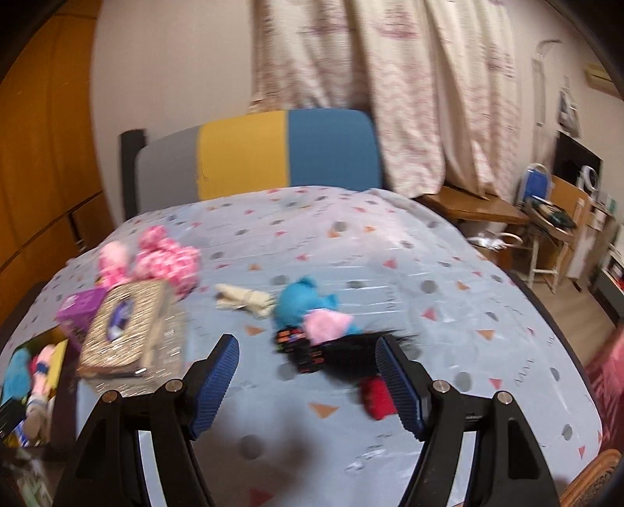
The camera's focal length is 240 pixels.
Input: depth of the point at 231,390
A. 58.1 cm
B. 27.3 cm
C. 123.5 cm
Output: B
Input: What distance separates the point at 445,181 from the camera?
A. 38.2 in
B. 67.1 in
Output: A
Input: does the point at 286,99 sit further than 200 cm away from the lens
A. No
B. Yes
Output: A
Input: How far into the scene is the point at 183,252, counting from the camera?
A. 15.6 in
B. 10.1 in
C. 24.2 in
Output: A
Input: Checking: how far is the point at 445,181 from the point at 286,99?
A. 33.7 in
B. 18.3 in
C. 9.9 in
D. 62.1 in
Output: A
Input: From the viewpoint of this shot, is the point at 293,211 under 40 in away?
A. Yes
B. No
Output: A
